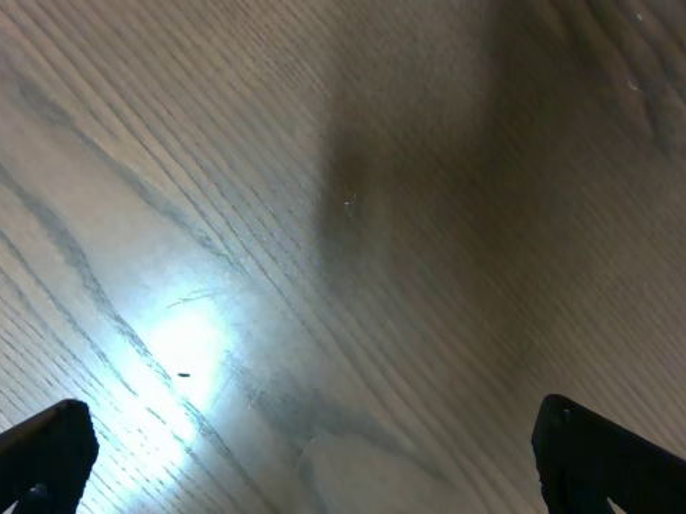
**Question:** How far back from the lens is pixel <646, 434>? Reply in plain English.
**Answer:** It's 24.8cm away.

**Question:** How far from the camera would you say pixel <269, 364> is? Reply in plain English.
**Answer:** Estimated at 23.3cm.

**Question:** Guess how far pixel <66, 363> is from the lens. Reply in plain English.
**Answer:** It's 22.8cm away.

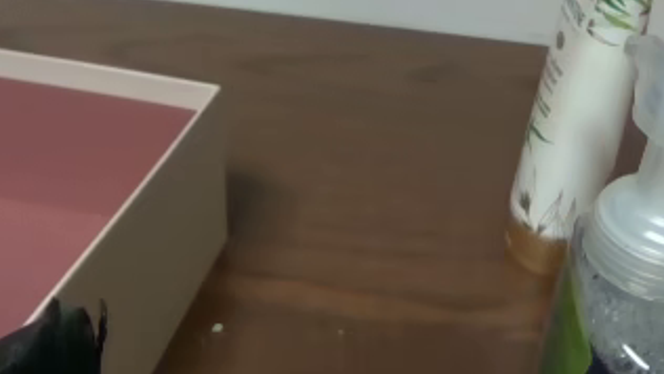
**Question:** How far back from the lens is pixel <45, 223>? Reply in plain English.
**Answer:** It's 37.5cm away.

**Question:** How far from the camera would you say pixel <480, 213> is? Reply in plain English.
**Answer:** Estimated at 39.3cm.

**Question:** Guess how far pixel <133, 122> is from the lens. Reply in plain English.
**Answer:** It's 33.5cm away.

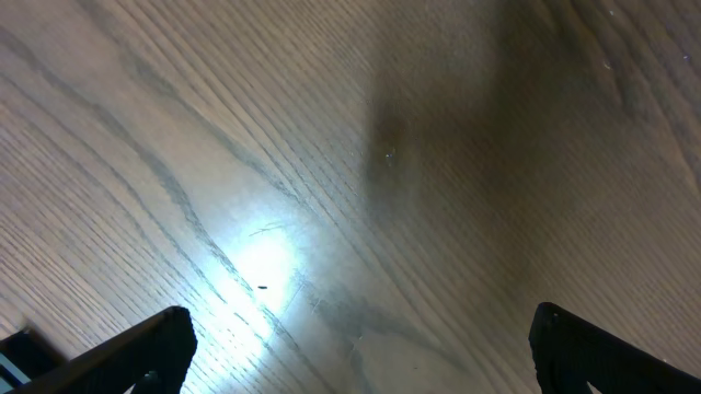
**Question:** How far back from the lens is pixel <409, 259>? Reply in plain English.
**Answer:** It's 22.9cm away.

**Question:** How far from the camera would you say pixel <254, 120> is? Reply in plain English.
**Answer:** Estimated at 22.2cm.

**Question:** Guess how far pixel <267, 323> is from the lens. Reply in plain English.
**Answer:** It's 23.7cm away.

